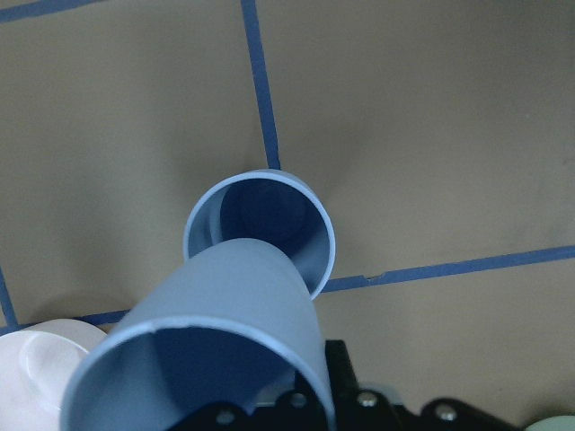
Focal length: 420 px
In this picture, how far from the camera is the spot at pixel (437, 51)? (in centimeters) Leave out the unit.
28.9

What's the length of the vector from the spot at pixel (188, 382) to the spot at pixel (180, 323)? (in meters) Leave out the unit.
0.079

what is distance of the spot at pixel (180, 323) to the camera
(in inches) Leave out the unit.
4.2

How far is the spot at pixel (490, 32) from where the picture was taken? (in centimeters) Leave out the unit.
28.5

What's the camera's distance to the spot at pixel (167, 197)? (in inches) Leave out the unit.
12.7

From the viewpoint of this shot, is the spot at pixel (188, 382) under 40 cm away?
Yes

